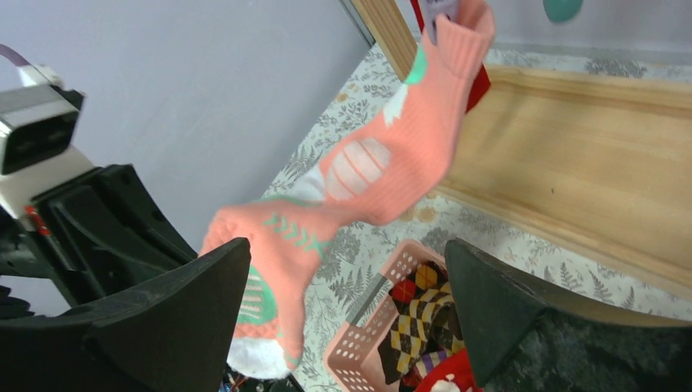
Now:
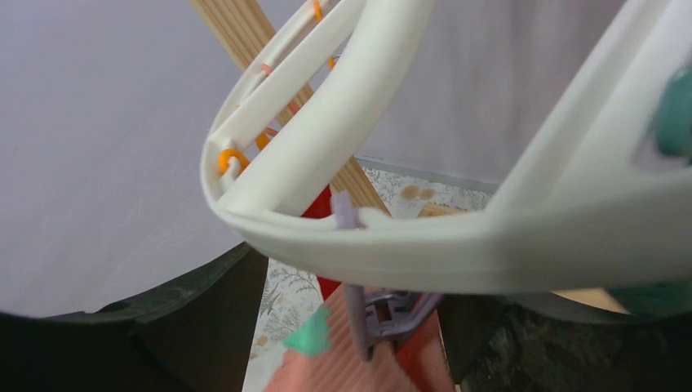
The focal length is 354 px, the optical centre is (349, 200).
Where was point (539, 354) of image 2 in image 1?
on the gripper
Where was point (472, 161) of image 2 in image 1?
[507, 19]
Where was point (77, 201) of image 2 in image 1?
[147, 72]
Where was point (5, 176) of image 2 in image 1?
[89, 47]
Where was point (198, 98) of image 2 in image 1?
out of view
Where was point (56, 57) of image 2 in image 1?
out of view
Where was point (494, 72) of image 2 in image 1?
out of view
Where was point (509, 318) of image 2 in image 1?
on the gripper
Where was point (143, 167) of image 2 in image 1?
[196, 41]
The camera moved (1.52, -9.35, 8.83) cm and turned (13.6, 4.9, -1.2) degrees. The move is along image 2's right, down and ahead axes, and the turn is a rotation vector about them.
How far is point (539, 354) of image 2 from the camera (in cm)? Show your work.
Match in image 1: it moves with the camera, so can't triangulate
Depth ≈ 6.3 cm
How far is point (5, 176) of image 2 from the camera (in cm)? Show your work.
Match in image 1: (89, 47)
Lens distortion: small
With the camera's turn undone = (89, 47) rotated by (-13.6, -4.9, 1.2) degrees = (64, 127)
Disparity in x = 64 - 5 = 59 px
Pixels from centre = 64 - 349 = -285 px
Depth = (focal length × move right - pixels from centre × move ahead) / disparity = (354 × 1.52 - (-285) × 8.83) / 59 = (538.08 - (-2516.55)) / 59 = 3054.63 / 59 = 51.8 cm
